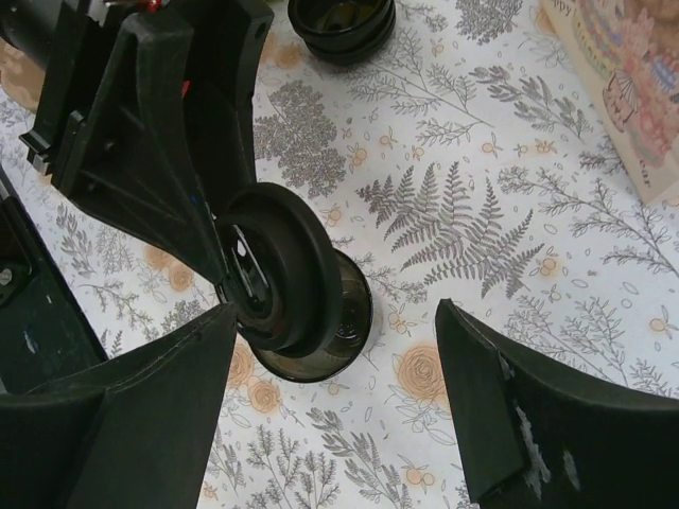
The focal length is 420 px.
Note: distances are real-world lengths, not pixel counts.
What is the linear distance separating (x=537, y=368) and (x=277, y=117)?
1.248ft

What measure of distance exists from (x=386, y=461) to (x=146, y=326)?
0.266m

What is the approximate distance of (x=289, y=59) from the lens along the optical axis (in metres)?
0.424

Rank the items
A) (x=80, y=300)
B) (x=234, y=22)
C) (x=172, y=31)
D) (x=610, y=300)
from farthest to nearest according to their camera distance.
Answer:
(x=80, y=300), (x=610, y=300), (x=234, y=22), (x=172, y=31)

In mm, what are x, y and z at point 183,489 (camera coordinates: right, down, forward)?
(-38, 56, 101)

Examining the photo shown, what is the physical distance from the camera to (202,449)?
0.375 feet

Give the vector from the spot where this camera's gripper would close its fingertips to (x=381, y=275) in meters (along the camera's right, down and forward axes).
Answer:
(0.036, -0.006, 0.201)

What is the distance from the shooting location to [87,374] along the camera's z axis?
84 mm

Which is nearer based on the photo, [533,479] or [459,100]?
[533,479]

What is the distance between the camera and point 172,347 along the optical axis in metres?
0.100

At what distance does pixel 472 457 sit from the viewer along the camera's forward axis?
11.1 centimetres

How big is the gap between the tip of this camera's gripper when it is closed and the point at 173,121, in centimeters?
9.6

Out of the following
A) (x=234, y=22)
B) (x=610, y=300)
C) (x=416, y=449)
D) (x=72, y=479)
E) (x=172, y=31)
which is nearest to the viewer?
(x=72, y=479)

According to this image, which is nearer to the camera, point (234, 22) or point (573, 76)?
point (234, 22)

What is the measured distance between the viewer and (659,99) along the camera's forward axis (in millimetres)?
236

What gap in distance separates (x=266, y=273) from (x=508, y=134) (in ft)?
0.831

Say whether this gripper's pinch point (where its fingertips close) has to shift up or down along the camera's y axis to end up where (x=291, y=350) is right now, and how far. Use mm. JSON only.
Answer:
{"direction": "down", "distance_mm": 26}

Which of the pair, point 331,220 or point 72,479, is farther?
point 331,220

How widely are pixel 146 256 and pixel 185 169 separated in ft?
0.974

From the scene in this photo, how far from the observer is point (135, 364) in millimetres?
90

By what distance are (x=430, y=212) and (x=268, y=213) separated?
7.55 inches

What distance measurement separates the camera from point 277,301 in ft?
0.607

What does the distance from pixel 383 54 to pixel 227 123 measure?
0.246 m

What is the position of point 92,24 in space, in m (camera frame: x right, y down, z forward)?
(-0.083, -0.079, 0.139)

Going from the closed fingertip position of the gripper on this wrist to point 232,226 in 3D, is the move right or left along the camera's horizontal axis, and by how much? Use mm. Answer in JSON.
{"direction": "left", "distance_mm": 48}

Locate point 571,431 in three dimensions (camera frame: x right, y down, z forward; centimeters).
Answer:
(3.6, 2.7, 6.4)

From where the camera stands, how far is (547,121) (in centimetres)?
33.1
